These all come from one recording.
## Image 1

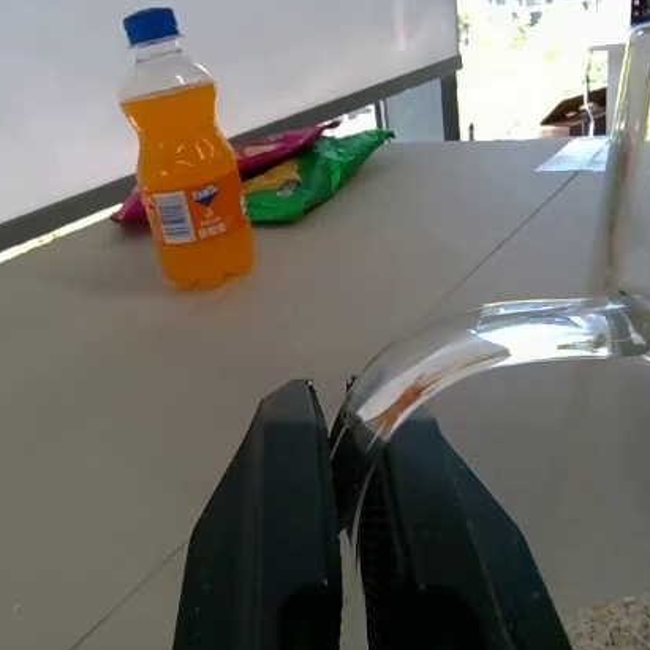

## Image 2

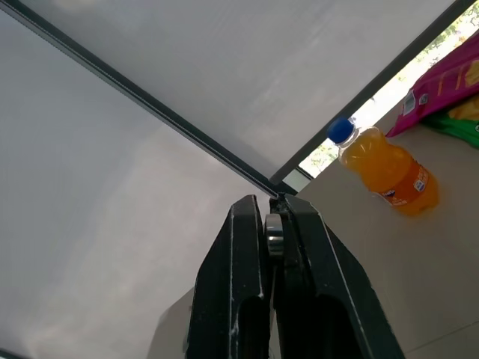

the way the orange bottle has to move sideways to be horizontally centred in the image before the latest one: right.
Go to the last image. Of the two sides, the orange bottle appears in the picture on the right.
